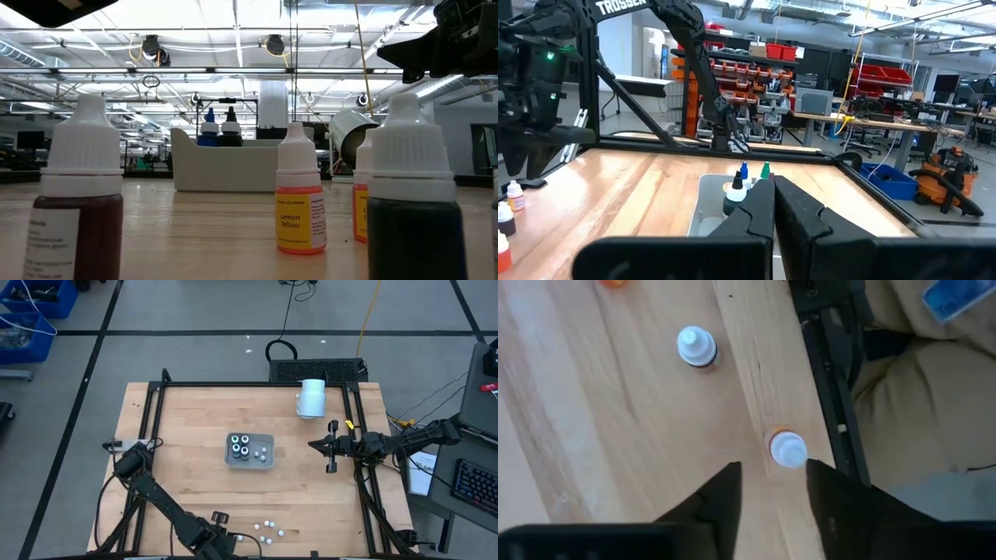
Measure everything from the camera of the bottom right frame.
the move, not forward, that aims the claw at the orange bottle @ 788,448 (millimeters)? Count right and down as positive.

(+8, -4)

Please estimate the fingertips' distance from the black frame rail @ 834,404. (Unit: millimeters)

76

How much distance separates the camera from the orange bottle @ 788,448 (millimeters)?

118

